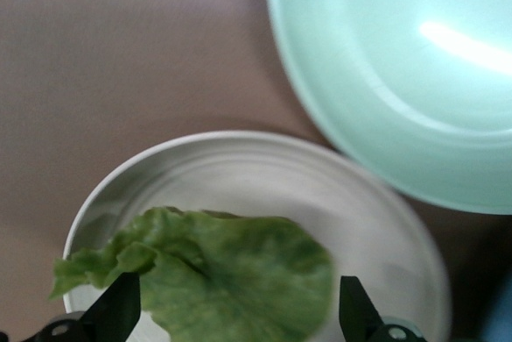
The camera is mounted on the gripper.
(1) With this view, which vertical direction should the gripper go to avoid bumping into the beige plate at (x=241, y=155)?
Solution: Down
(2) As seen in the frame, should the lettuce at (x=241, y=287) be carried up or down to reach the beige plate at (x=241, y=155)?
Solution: Up
